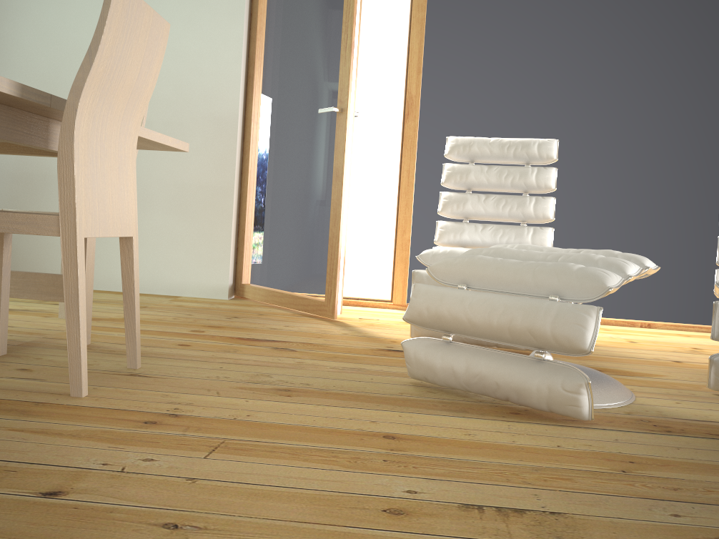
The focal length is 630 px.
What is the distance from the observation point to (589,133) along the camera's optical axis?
355 cm

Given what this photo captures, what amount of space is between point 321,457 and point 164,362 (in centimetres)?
89

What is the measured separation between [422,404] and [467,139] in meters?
1.91

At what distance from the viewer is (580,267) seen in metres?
1.71

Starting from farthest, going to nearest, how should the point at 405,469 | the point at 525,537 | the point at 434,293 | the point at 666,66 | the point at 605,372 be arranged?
the point at 666,66
the point at 605,372
the point at 434,293
the point at 405,469
the point at 525,537

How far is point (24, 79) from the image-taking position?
362cm

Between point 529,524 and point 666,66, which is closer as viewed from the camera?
point 529,524

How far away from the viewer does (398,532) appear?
97 centimetres

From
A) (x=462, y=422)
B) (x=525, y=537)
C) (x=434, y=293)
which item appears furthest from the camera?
(x=434, y=293)

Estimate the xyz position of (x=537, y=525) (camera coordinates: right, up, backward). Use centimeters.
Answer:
(29, -41, -103)

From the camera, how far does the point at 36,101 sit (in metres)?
1.60

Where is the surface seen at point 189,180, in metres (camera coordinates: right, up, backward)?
(-0.96, 0.51, -3.58)

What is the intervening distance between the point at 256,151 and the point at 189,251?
690mm

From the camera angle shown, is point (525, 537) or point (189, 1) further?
point (189, 1)

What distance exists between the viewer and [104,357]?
200cm

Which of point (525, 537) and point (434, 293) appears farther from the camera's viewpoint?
point (434, 293)

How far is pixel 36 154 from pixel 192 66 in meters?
1.63

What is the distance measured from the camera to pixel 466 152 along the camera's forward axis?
3.24 meters

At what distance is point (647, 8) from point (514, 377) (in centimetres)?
279

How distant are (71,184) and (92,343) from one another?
0.84 metres

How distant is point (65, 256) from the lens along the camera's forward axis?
60.3 inches

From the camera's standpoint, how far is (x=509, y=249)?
2000 millimetres

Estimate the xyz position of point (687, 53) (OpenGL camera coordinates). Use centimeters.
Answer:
(182, 120, -348)
